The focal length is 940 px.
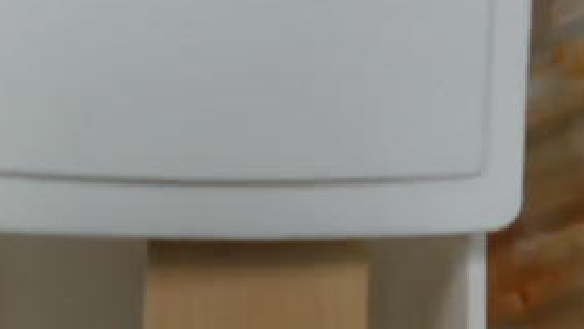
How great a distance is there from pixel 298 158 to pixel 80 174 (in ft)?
0.174

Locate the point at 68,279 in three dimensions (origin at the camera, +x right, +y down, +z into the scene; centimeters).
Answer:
(-10.1, 5.2, 42.2)

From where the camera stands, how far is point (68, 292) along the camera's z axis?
422mm

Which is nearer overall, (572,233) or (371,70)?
(371,70)

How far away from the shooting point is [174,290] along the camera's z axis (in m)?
0.255

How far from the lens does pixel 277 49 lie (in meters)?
0.230

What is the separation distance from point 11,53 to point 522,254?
0.293 meters

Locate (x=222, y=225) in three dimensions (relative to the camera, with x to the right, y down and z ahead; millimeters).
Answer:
(-17, 15, 232)

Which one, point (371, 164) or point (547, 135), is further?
point (547, 135)

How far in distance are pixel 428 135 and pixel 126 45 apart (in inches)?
3.04

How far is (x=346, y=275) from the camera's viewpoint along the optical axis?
0.259 metres

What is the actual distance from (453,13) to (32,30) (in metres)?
0.102

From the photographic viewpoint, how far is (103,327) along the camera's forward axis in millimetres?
426

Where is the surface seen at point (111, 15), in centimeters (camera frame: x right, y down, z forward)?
(-4.3, -3.6, 22.5)

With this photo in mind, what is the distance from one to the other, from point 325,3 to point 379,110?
0.096ft

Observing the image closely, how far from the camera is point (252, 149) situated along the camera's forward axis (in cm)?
23.1

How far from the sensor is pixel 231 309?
0.257 m

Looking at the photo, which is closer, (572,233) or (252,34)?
(252,34)

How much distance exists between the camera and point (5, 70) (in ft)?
0.731

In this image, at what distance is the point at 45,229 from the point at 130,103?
0.037 metres

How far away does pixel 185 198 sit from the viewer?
0.757 feet
